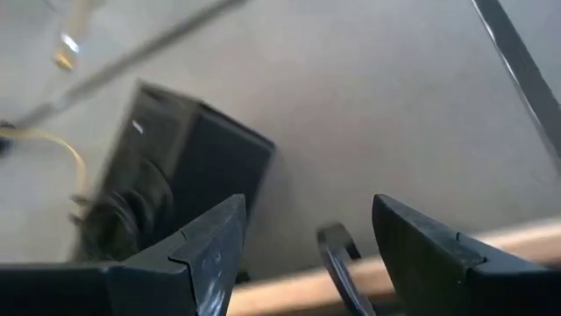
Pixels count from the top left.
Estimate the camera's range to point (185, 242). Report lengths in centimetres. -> 6.7 cm.
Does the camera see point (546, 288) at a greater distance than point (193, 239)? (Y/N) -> N
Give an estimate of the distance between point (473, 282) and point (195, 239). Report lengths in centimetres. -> About 6.1 cm apart.
